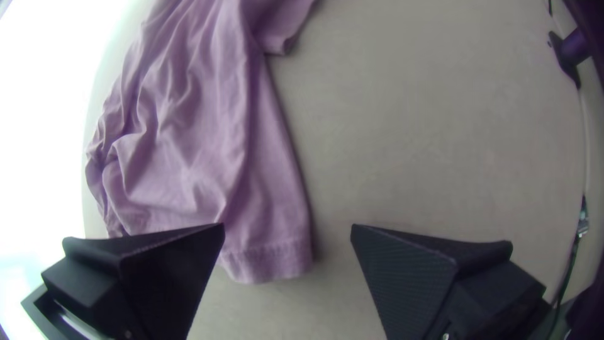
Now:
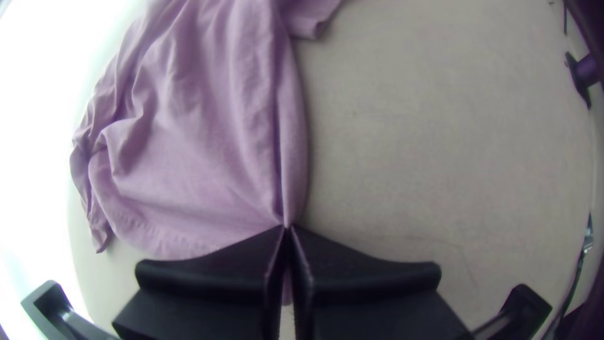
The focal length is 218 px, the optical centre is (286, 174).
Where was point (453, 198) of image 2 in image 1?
[415, 187]
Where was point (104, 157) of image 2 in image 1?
[116, 167]
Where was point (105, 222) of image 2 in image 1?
[119, 224]
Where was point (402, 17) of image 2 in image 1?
[363, 23]
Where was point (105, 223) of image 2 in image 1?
[120, 224]
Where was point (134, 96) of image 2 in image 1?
[138, 113]
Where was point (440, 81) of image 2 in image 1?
[398, 80]
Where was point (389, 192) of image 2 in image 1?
[351, 185]
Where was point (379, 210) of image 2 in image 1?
[343, 201]
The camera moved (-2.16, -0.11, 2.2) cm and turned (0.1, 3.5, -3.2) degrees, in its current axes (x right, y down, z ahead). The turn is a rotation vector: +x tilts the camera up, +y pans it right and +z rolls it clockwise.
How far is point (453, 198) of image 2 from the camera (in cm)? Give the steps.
In image 1: (415, 187)
Lens distortion: too large to triangulate
Estimated depth ≈ 8.7 cm
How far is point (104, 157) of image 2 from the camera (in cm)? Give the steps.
In image 1: (116, 167)
Lens distortion: too large to triangulate
Estimated depth ≈ 16.6 cm
